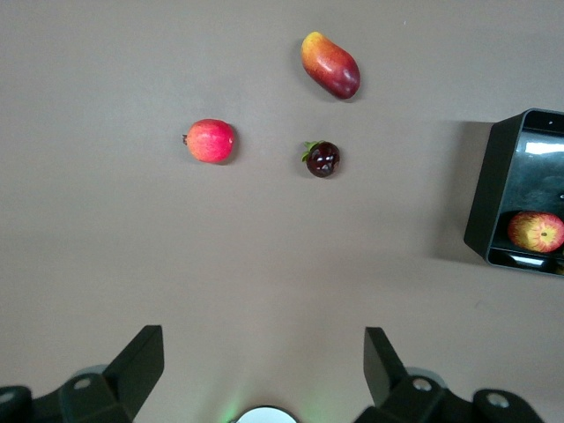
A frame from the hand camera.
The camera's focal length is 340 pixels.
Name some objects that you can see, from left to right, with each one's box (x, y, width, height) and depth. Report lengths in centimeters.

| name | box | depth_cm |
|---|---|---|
| red yellow apple | [184, 119, 50, 44] | 56.6 |
| red yellow apple | [301, 32, 59, 68] | 54.3 |
| black plastic bin | [464, 108, 100, 167] | 60.2 |
| red yellow apple | [508, 212, 56, 41] | 55.3 |

